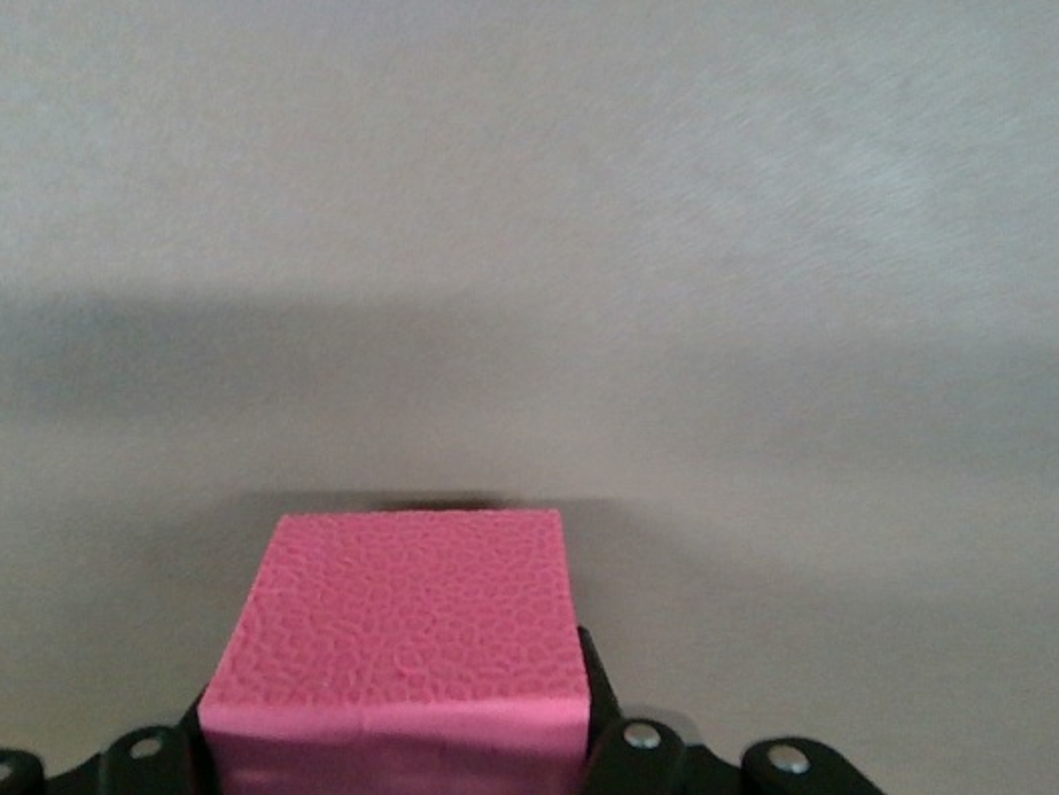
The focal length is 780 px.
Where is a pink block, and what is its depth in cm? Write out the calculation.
Pixel: (393, 707)
Edge pixels: (212, 682), (586, 682)
Apparent size = 586 - 212 = 374 px
Real size: about 5.8 cm
Distance = focal length * real size / apparent size = 780 * 5.8 / 374 = 12.1 cm
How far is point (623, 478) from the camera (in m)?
0.192
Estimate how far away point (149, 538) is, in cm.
20.1
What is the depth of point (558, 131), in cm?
18.2
